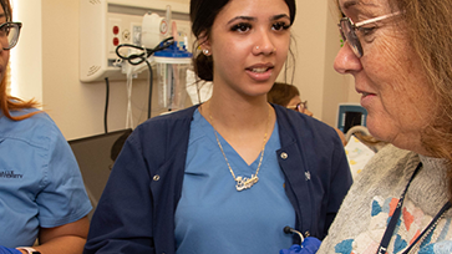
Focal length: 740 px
In this photo, of the wall-mounted box and the badge lanyard at pixel (387, 240), the one closer to the camera is the badge lanyard.
The estimated depth of the gold necklace at pixel (242, 179) from the camera is 1.28m.
